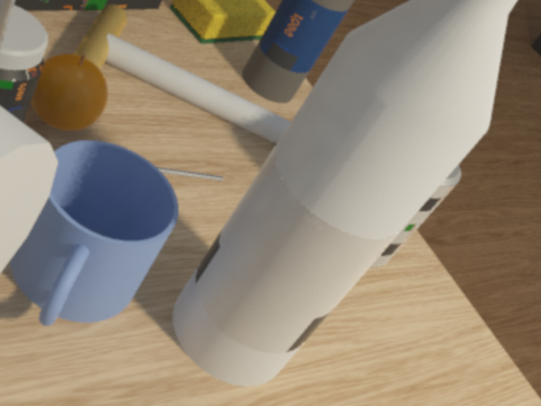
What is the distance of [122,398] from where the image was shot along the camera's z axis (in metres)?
0.476

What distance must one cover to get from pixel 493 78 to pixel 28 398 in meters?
0.308

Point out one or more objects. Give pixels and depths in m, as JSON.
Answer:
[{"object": "bottle", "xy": [352, 168], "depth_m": 0.409}, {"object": "mug", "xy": [107, 208], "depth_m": 0.546}]

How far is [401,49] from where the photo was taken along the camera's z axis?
38.6 centimetres

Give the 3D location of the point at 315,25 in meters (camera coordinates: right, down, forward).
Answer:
(0.042, -0.168, 0.745)

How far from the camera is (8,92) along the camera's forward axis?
48.0 centimetres

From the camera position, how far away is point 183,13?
2.702 ft

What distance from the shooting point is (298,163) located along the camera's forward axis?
1.406 ft

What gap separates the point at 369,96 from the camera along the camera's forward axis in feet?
1.278

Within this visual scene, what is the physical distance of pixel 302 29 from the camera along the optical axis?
0.748 meters

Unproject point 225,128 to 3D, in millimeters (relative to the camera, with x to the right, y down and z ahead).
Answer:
(-42, -70, 730)

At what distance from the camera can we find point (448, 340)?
0.667 meters
